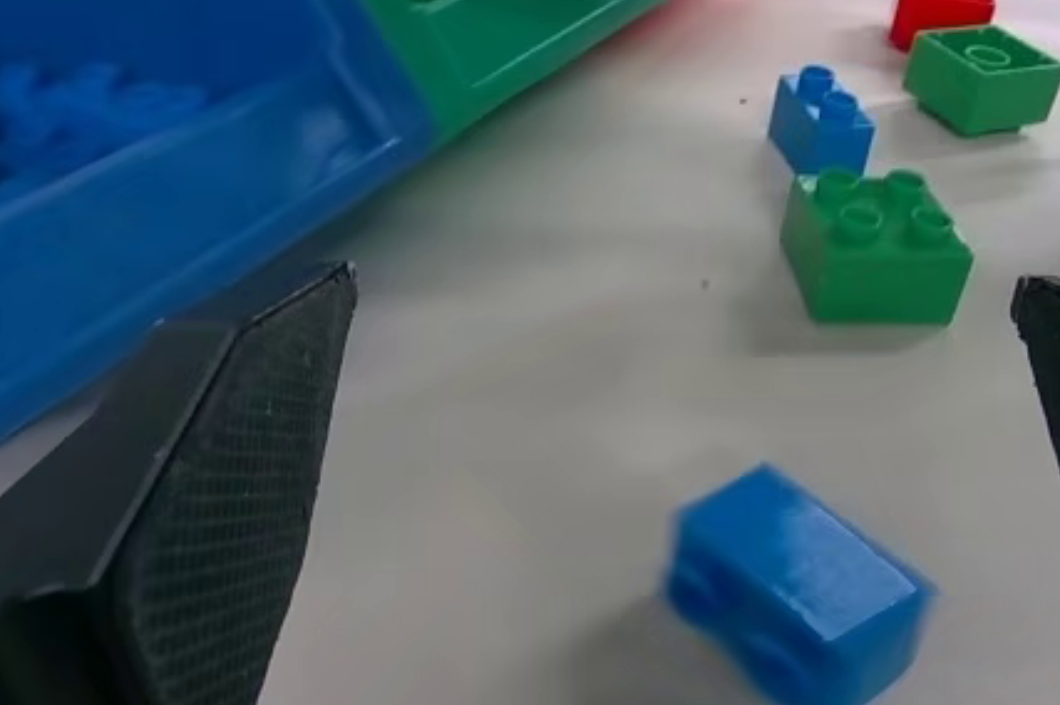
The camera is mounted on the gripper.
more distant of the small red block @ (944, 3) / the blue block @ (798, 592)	small red block
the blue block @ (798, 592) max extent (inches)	1.5
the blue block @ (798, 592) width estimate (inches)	1.0
